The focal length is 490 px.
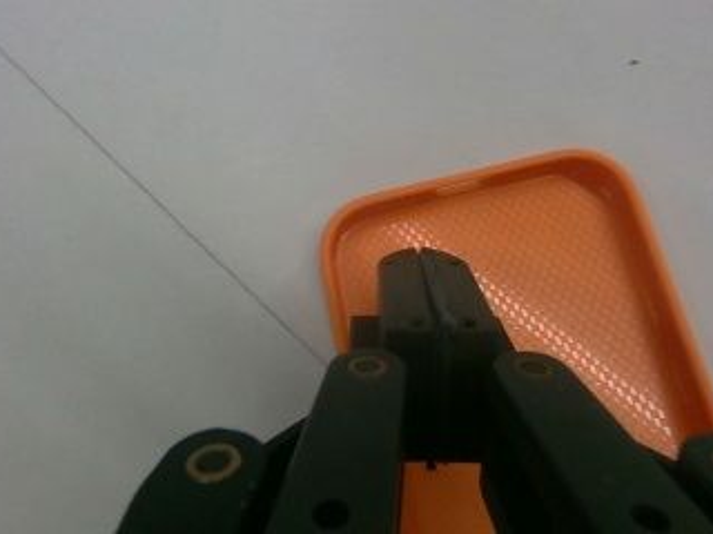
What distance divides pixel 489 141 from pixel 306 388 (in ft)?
0.255

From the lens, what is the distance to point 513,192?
120mm

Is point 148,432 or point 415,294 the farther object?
point 148,432

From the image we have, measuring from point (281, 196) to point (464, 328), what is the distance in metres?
0.071

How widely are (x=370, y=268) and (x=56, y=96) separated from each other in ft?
0.351

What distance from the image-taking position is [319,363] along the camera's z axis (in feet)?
0.388

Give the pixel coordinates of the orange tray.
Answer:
(571,243)

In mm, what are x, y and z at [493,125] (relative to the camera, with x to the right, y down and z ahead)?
(36, -37, 125)

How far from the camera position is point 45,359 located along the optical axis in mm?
127

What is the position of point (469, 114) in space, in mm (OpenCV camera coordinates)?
(30, -40, 127)

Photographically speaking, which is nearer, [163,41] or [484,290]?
[484,290]

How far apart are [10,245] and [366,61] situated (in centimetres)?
11.1

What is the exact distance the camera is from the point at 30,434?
0.406ft

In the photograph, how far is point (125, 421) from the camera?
0.398 feet

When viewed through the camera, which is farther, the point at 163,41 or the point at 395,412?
the point at 163,41

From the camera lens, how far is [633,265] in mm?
112

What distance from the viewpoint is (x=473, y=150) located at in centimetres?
12.5

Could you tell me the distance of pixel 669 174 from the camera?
0.383ft
